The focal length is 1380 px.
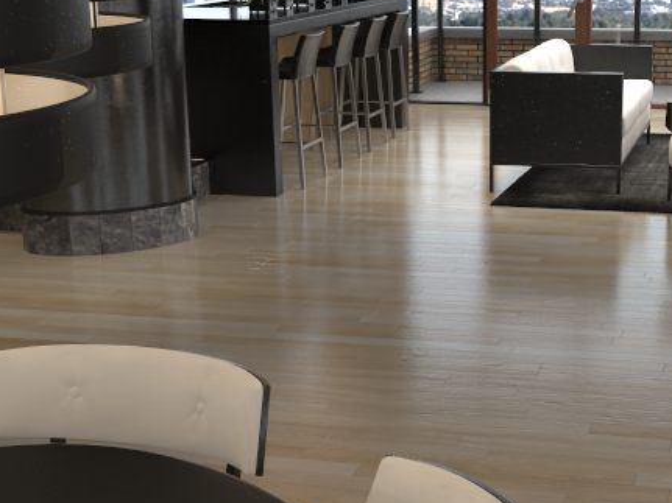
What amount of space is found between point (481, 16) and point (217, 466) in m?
8.87

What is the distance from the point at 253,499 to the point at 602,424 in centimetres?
262

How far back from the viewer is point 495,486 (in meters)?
4.03

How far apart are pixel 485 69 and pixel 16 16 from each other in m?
11.8

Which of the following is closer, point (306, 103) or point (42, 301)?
point (42, 301)

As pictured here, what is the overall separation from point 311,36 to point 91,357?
19.9 feet

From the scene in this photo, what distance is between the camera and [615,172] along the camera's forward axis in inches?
356

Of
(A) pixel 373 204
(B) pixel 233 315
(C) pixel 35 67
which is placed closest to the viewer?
(C) pixel 35 67

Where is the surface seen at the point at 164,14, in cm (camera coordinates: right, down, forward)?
(-85, -119, 709)

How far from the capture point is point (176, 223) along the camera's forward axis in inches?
288

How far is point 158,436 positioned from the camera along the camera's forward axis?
8.95ft

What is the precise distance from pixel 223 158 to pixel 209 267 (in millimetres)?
1880

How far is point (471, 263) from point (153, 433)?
414cm

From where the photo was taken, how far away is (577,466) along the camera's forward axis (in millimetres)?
4160

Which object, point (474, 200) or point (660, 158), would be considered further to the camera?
point (660, 158)

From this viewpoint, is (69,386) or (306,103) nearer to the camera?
(69,386)

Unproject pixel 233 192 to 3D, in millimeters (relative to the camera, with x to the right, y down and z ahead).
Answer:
(-627, -362, 8611)

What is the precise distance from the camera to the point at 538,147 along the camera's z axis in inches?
329

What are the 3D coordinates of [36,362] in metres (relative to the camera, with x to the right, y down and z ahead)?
(-0.59, 0.22, 2.78)

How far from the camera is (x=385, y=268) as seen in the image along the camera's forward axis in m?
6.68

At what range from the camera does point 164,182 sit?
7.23 m

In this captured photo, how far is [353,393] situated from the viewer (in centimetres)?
490

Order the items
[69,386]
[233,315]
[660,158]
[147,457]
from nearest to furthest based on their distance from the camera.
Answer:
[147,457], [69,386], [233,315], [660,158]
